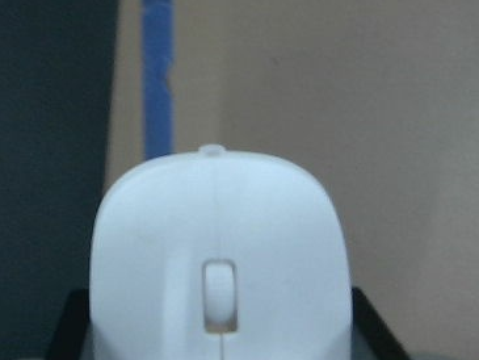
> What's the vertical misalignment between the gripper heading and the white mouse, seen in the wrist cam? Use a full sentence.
The TCP, moving up or down in the tool frame to center on the white mouse, needs to go 21 millimeters up.
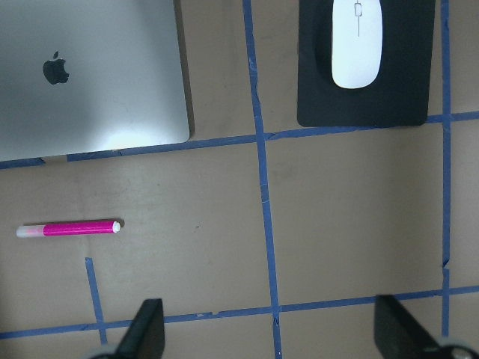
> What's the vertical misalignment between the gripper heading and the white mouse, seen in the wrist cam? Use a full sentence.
The TCP, moving up or down in the tool frame to center on the white mouse, needs to go 223 millimeters up.
